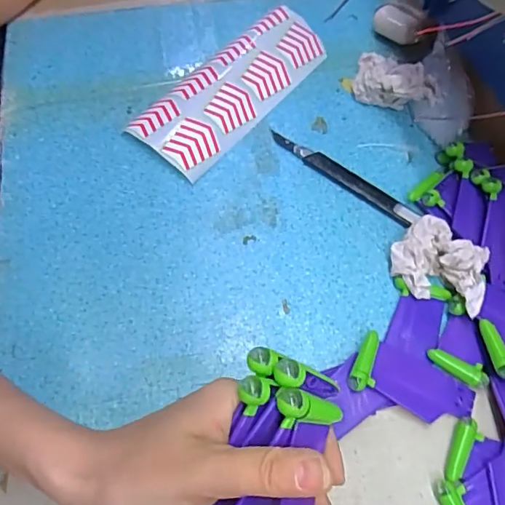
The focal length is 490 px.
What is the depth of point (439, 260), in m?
0.368
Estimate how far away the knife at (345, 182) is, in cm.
43.9
